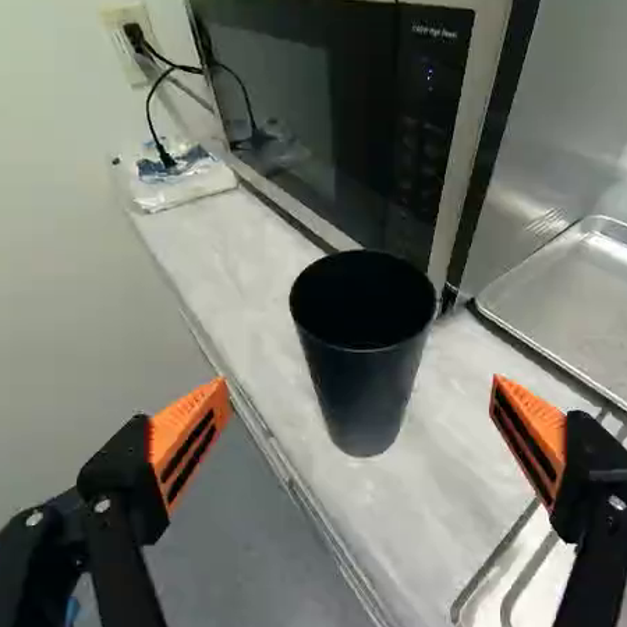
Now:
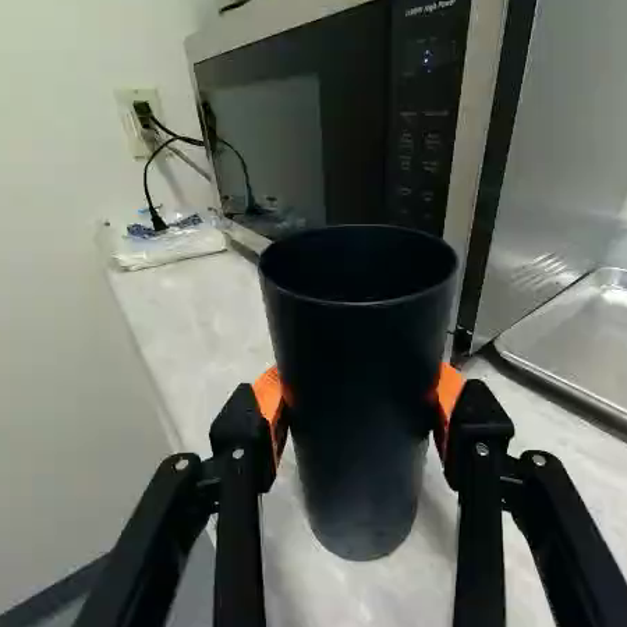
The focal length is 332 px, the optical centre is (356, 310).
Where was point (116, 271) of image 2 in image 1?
[138, 213]
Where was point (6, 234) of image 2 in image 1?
[26, 177]
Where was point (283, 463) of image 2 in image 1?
[311, 392]
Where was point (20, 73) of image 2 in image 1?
[5, 4]
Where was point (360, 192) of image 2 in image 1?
[367, 172]
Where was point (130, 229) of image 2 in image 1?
[140, 165]
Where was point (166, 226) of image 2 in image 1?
[175, 162]
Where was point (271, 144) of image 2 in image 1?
[279, 100]
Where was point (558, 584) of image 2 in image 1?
on the gripper
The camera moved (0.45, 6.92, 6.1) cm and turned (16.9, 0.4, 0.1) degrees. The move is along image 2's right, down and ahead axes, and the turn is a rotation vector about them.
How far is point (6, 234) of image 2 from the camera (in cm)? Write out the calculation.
Same point in image 1: (26, 177)
Lens distortion: too large to triangulate
Depth by eye ≈ 53.7 cm
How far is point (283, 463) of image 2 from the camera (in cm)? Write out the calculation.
Same point in image 1: (311, 392)
Lens distortion: small
Corrected for the turn = (311, 392) rotated by (-16.9, -0.4, -0.1) degrees = (303, 508)
Shift in y = 508 − 463 = 45 px
Pixels from centre = 508 − 310 = 198 px
Depth = (focal length × move down − pixels from centre × move ahead) / shift = (332 × 6.92 − 198 × 6.1) / 45 = (2297.44 − 1207.8) / 45 = 1089.64 / 45 = 24.2 cm
